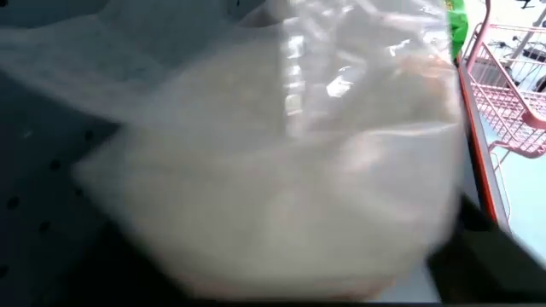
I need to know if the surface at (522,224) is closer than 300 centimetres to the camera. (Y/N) Y
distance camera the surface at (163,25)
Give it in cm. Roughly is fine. ~21 centimetres
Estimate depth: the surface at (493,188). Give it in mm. ~295 millimetres
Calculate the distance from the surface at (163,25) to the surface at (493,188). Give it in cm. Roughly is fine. ~36 centimetres
